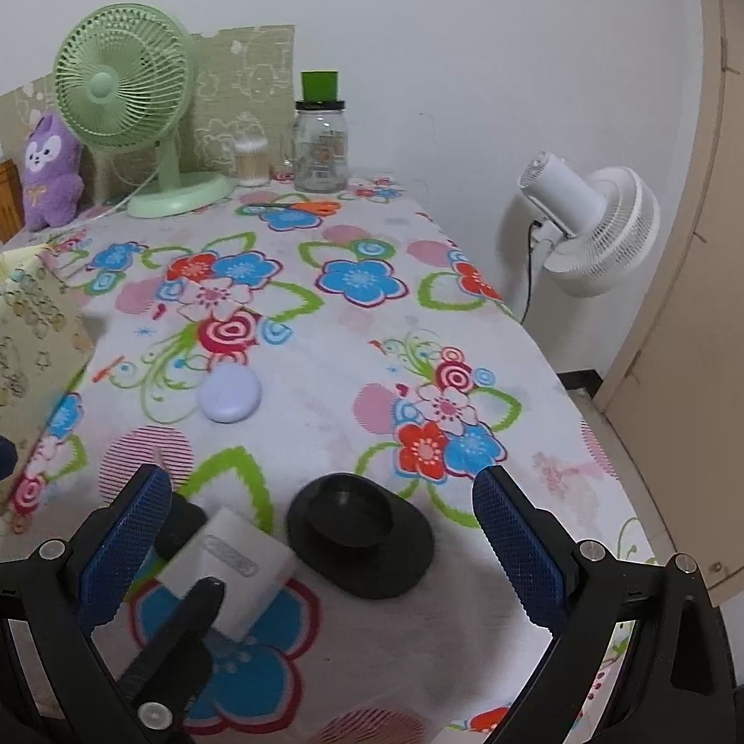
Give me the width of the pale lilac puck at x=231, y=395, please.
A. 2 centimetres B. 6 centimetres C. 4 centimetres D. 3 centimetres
C
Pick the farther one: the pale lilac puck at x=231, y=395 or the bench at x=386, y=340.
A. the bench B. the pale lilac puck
A
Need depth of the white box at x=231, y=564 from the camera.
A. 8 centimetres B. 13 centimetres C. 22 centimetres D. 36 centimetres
B
